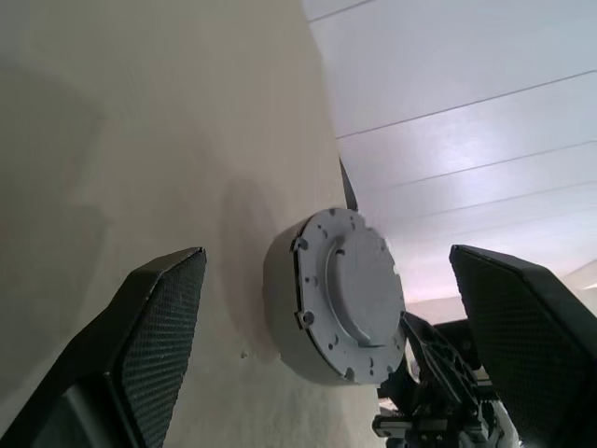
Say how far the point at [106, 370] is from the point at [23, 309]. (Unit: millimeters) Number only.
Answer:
41
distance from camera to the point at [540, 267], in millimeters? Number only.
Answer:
75
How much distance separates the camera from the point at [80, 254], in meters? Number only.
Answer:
0.099
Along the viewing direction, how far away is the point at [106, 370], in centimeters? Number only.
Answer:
5.6
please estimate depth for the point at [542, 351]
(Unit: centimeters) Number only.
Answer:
6.6
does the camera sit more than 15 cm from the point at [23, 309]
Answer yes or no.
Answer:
no
